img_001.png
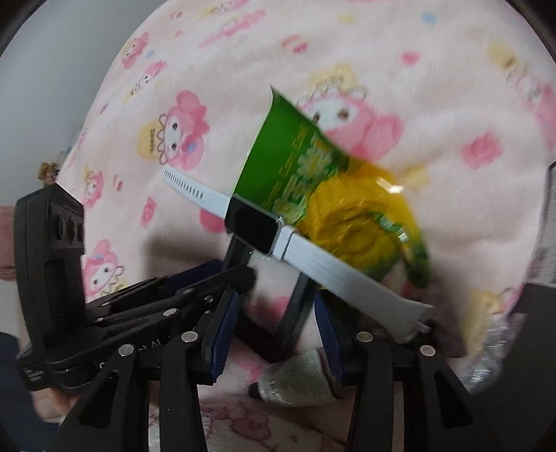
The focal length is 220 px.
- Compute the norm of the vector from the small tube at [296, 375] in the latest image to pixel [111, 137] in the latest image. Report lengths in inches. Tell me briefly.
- Close to 13.9 in.
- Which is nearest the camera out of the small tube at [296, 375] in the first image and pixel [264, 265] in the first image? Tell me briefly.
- It looks like the small tube at [296, 375] in the first image is nearer.
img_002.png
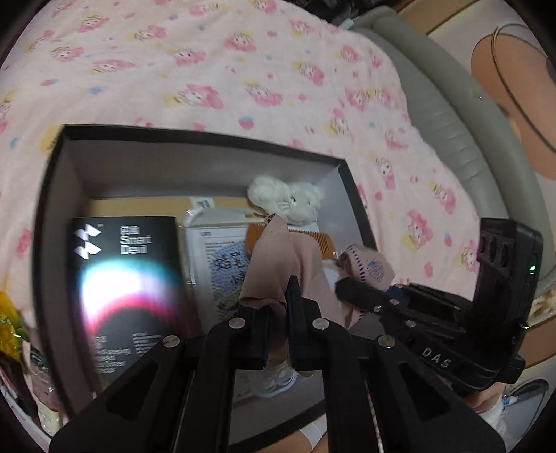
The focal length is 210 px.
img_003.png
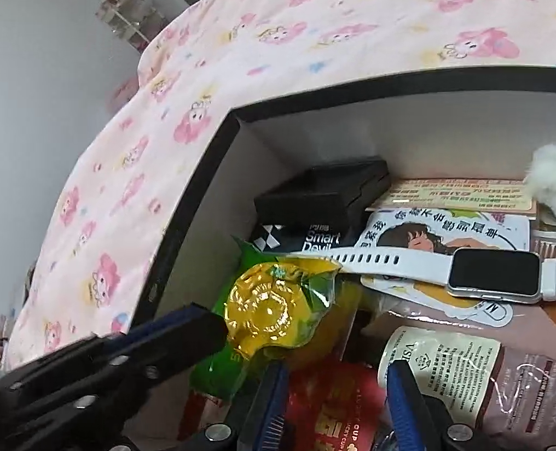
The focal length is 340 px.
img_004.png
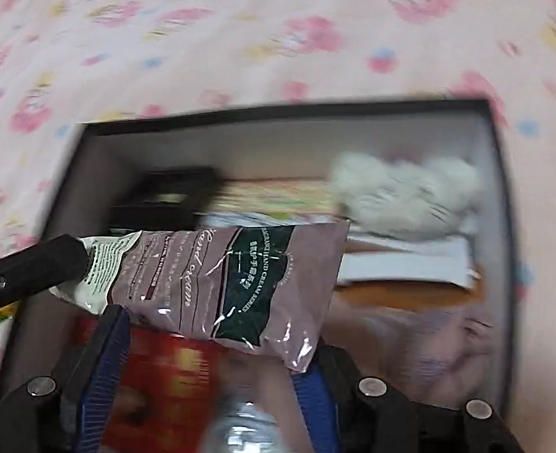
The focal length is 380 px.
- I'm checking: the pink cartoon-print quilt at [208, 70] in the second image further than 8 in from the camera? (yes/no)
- Yes
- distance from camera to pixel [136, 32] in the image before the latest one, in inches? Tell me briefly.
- 78.4 in, roughly.
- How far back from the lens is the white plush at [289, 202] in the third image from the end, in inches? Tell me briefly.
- About 9.2 in from the camera.
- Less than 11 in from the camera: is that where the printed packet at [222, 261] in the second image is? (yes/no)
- Yes
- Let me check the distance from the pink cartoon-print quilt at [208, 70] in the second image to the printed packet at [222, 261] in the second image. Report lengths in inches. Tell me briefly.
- About 14.9 in apart.
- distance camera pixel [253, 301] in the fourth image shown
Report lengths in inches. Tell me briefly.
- Pixel [253, 301] in the fourth image shown sits about 4.2 in away.
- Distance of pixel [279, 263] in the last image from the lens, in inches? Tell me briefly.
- That's 4.4 in.
